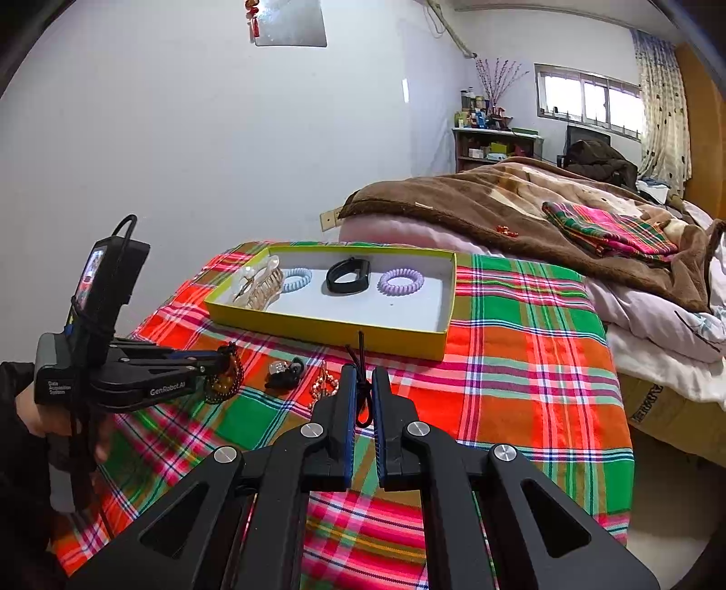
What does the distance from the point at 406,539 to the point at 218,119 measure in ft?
3.853

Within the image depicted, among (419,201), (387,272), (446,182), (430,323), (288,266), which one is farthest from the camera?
(446,182)

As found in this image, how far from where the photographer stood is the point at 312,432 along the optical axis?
0.077 m

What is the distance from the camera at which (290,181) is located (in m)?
1.109

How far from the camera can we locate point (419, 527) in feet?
0.406

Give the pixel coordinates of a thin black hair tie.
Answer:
[362, 359]

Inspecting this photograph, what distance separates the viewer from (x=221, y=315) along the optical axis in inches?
11.76

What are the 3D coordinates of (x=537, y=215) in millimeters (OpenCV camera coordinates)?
(478, -242, 622)

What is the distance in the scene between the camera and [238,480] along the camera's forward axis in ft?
0.197

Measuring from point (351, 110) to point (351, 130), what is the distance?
0.382 feet

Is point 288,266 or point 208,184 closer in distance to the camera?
point 288,266

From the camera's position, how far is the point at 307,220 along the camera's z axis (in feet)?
4.123

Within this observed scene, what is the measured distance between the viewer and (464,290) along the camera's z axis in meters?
0.313

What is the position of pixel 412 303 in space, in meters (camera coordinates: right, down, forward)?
(0.055, -0.001, 0.300)

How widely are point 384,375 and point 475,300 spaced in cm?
22.1

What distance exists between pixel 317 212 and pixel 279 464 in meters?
1.320

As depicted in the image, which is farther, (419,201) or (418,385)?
(419,201)

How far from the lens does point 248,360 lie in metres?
0.258
